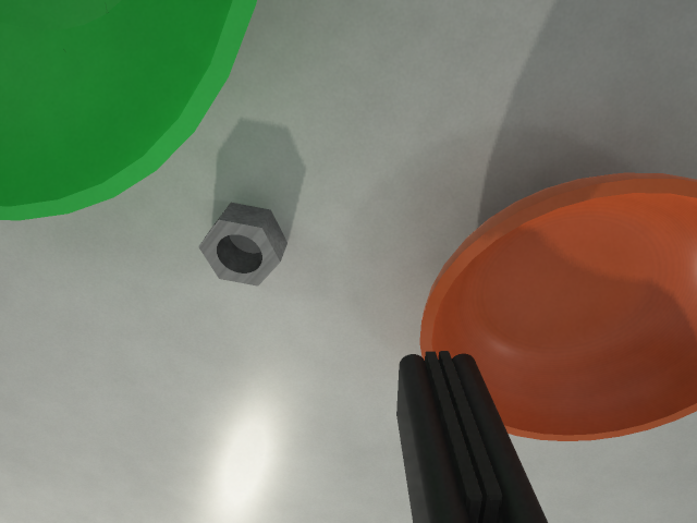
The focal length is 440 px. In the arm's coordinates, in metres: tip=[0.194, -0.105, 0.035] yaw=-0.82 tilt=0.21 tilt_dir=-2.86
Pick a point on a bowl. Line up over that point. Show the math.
Bowl: at (578, 307)
Spot straight below the gripper: (429, 340)
Gap right in the image ~ 0.044 m
Gap up in the image ~ -0.003 m
Image right, in the arm's axes = (cos(yaw), sin(yaw)) = (cos(-0.82), sin(-0.82)) = (0.682, -0.731)
Image up, in the arm's axes = (-sin(yaw), cos(yaw)) = (0.731, 0.682)
Move = gap right * image right + gap up * image up = 0.044 * (0.682, -0.731) + (-0.003) * (0.731, 0.682) = (0.028, -0.034) m
Target = tip + move = (0.194, -0.105) + (0.028, -0.034) = (0.222, -0.139) m
Length of the move = sqrt(0.028**2 + (-0.034)**2) = 0.044 m
Lined up already (within 0.02 m)? 0.044 >= 0.02, so no
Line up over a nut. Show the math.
Nut: at (237, 258)
Spot straight below the gripper: (429, 340)
Gap right in the image ~ -0.053 m
Gap up in the image ~ 0.009 m
Image right, in the arm's axes = (cos(yaw), sin(yaw)) = (cos(-0.82), sin(-0.82)) = (0.682, -0.731)
Image up, in the arm's axes = (-sin(yaw), cos(yaw)) = (0.731, 0.682)
Move = gap right * image right + gap up * image up = -0.053 * (0.682, -0.731) + 0.009 * (0.731, 0.682) = (-0.030, 0.045) m
Target = tip + move = (0.194, -0.105) + (-0.030, 0.045) = (0.164, -0.060) m
Length of the move = sqrt((-0.030)**2 + 0.045**2) = 0.054 m
Lined up already (within 0.02 m)? 0.054 >= 0.02, so no
